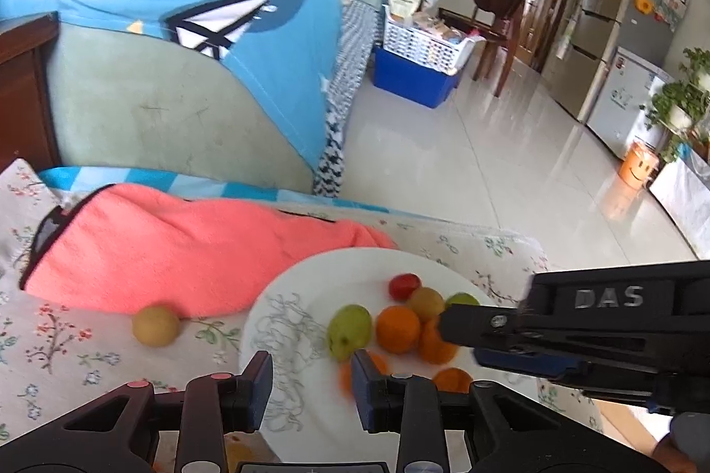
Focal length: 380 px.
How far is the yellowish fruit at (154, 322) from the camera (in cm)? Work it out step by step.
True span ≈ 2.8 cm
Edges: (144, 307), (170, 344)
Span in the image = sqrt((170 - 144)^2 + (344 - 307)^2) = 45 px
Depth = focal length * true span / span in the image = 380 * 2.8 / 45 = 23.6 cm
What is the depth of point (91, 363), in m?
0.209
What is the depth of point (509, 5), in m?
1.611
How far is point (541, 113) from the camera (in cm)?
208.2
